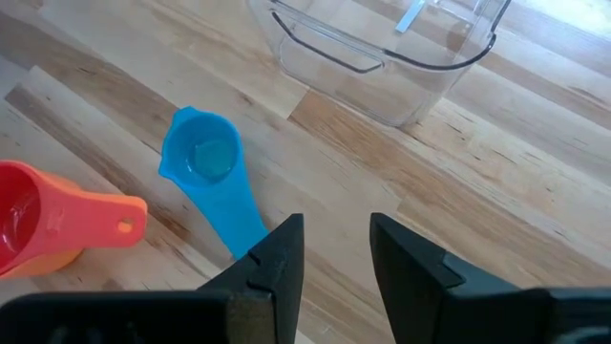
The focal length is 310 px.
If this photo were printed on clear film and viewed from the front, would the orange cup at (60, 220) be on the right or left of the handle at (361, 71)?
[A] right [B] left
[B] left
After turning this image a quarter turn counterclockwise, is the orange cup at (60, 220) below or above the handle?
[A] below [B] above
[A] below
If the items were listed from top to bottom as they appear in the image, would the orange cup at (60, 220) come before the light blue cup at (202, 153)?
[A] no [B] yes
[A] no
